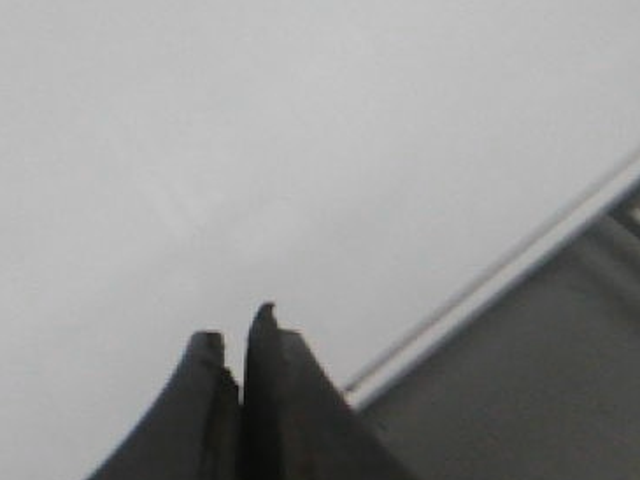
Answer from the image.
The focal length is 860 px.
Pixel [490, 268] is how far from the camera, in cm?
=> Approximately 50.5 cm.
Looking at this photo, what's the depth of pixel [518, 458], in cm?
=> Approximately 120.6 cm.
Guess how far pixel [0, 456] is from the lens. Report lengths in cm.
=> Approximately 37.2 cm.
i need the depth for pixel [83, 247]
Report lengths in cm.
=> Approximately 36.6 cm.
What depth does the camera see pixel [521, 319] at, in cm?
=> Approximately 131.4 cm.
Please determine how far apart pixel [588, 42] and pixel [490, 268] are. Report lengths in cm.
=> Approximately 13.9 cm.
